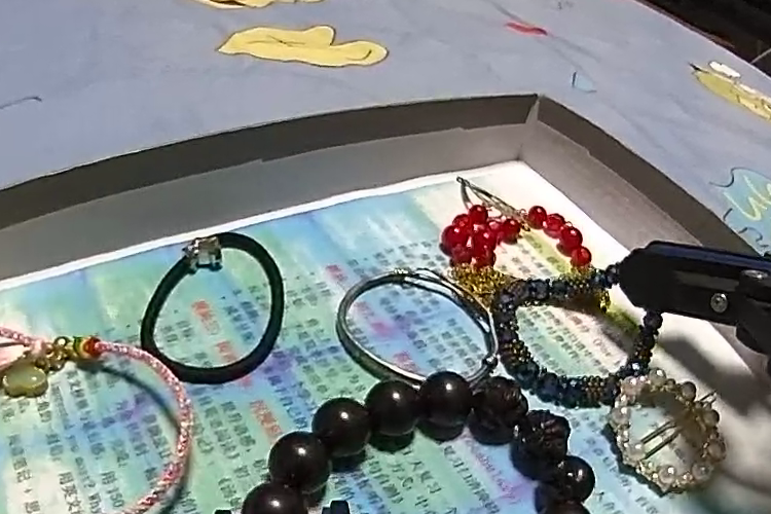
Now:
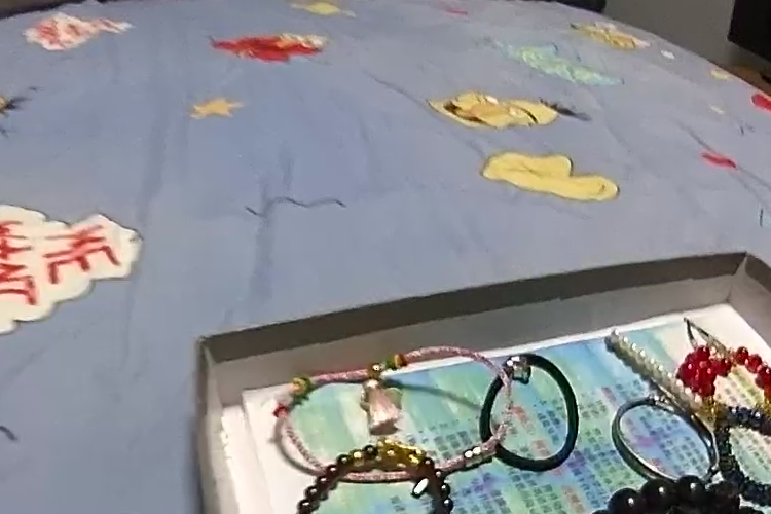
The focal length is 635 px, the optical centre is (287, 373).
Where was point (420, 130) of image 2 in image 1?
[162, 19]
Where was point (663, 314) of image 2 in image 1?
[428, 174]
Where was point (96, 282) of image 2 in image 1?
out of view
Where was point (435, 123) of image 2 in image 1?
[181, 11]
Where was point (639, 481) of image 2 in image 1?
[369, 385]
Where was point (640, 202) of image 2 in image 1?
[414, 65]
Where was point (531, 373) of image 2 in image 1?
[224, 257]
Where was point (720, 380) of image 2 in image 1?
[504, 248]
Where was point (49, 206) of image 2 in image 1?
out of view
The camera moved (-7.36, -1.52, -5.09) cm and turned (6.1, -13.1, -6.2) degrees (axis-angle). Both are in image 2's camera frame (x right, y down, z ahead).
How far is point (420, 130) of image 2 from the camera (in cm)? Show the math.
In image 1: (162, 19)
Lens distortion: too large to triangulate
Depth by eye ≈ 45.8 cm
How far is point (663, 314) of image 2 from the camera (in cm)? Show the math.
In image 1: (428, 174)
Lens distortion: too large to triangulate
Depth by eye ≈ 28.0 cm
